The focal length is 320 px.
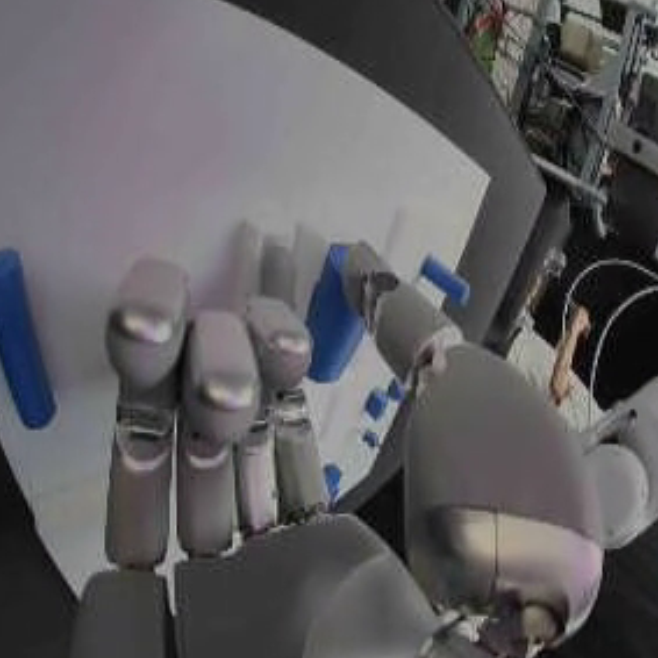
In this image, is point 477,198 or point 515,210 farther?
point 515,210

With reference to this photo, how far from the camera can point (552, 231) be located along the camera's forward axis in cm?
116.2

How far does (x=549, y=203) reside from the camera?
109.6 centimetres

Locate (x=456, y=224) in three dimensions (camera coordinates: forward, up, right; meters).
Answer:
(0.273, 0.079, 0.120)

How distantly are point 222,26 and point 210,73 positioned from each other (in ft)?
0.045

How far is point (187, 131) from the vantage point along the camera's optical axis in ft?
0.301

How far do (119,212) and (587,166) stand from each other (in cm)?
137.1

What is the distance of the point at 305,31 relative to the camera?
104 mm

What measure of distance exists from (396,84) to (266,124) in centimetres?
8.5

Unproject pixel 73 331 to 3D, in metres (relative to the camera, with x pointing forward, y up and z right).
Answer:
(0.090, 0.000, -0.092)

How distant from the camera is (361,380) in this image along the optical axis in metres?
0.268

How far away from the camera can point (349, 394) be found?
0.866 feet

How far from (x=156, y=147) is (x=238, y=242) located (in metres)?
0.047

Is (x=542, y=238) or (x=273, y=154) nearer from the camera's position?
(x=273, y=154)

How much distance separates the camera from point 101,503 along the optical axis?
5.04 inches

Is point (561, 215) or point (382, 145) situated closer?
point (382, 145)

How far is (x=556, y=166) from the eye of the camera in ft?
3.246
